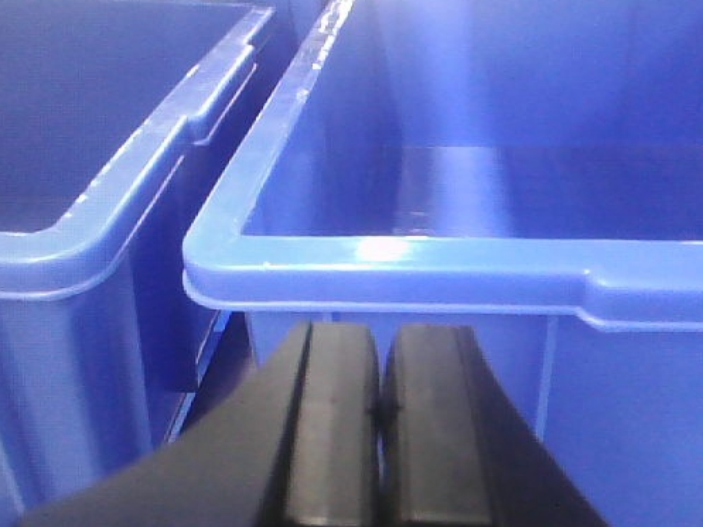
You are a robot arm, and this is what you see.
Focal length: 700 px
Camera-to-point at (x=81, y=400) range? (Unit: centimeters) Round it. Approx. 26 centimeters.
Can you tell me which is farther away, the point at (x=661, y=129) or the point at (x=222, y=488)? The point at (x=661, y=129).
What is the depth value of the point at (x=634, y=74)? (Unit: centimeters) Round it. Approx. 60 centimeters.
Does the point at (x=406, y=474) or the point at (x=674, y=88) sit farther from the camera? The point at (x=674, y=88).
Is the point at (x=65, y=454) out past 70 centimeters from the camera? Nope.
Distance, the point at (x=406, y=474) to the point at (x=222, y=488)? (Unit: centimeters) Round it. Approx. 2 centimeters.
